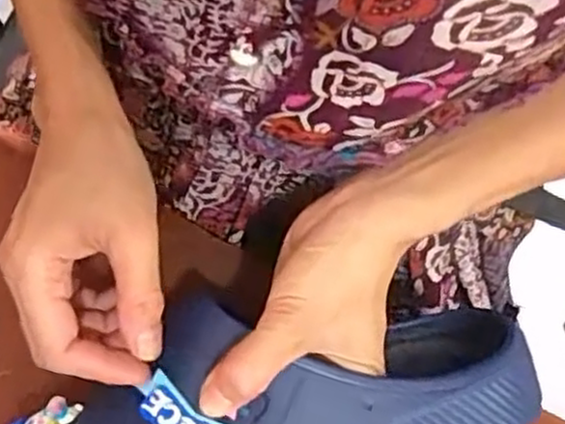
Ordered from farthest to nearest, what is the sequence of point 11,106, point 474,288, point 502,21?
point 11,106, point 474,288, point 502,21

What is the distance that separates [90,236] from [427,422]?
0.17 m

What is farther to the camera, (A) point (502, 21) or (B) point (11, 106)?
(B) point (11, 106)

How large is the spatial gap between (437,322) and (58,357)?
0.682 feet

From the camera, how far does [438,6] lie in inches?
10.11

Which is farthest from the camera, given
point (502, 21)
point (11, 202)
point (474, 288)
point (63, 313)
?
point (474, 288)

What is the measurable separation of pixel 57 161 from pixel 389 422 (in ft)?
0.61

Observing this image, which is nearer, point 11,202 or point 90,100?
point 90,100

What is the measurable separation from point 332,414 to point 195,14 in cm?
18.4

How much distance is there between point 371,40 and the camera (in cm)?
28.0

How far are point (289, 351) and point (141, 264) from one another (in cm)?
7.4

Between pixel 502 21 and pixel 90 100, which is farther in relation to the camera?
pixel 90 100

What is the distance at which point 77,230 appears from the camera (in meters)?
0.31

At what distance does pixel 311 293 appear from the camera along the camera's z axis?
1.032 ft

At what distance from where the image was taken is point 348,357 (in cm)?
32.9

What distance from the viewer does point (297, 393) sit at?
317 mm

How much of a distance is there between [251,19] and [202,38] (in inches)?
1.28

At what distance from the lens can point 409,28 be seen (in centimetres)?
26.8

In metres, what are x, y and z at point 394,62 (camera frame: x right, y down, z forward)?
(0.041, -0.055, 0.285)

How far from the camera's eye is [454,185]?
0.35 metres

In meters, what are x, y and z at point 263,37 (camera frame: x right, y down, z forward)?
(-0.009, -0.073, 0.317)

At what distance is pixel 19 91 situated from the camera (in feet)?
1.86

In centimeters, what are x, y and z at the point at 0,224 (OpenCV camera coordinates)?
(-17.6, 0.8, 44.6)
